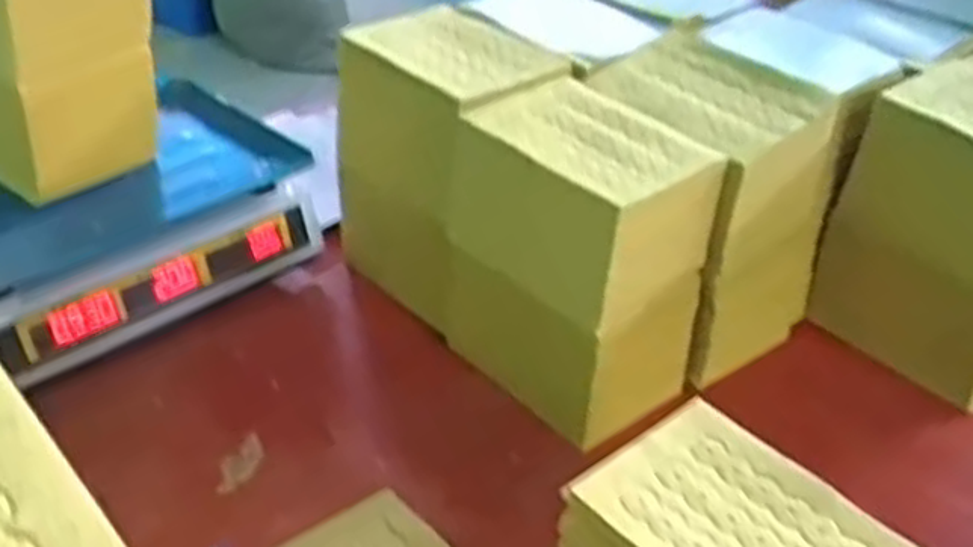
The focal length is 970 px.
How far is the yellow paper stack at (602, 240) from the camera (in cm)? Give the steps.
Edge pixels: (581, 82), (581, 448)
Actual size ~ 28.4 cm
Size in pixels = 448 - 82 = 366 px
Distance = focal length * actual size / size in pixels = 970 * 28.4 / 366 = 75.3 cm
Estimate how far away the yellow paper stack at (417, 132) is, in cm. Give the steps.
Edge pixels: (476, 18), (354, 267)
Actual size ~ 24.3 cm
Size in pixels = sqrt((476 - 354)**2 + (267 - 18)**2) = 277 px
Distance = focal length * actual size / size in pixels = 970 * 24.3 / 277 = 85.1 cm
